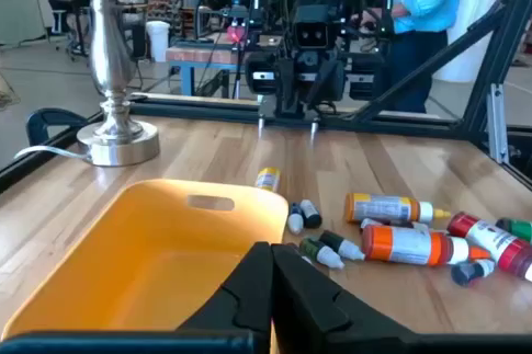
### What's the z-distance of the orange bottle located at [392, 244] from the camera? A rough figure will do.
approximately 348 millimetres

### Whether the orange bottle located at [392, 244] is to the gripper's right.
yes

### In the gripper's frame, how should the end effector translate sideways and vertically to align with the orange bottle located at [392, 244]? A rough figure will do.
136 millimetres right, 105 millimetres down

